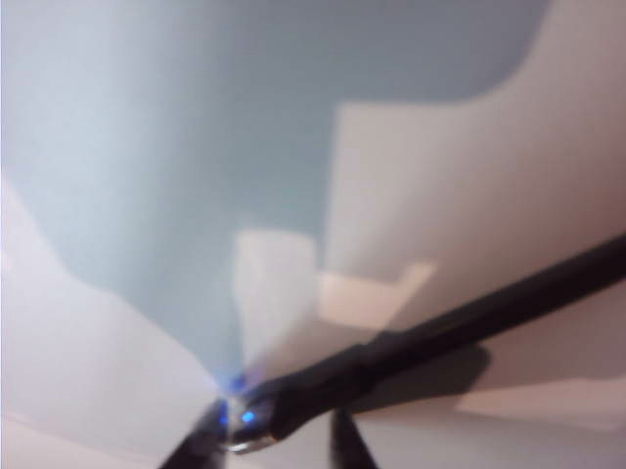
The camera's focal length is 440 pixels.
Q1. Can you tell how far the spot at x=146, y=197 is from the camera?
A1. 6.5 cm

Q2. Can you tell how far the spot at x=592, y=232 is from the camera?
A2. 6.0 cm

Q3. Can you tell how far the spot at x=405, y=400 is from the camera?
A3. 10.0 cm

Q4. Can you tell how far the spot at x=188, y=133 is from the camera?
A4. 5.6 cm

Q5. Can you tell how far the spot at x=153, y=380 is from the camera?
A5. 11.0 cm

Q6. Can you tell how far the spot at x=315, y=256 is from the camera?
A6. 7.0 cm

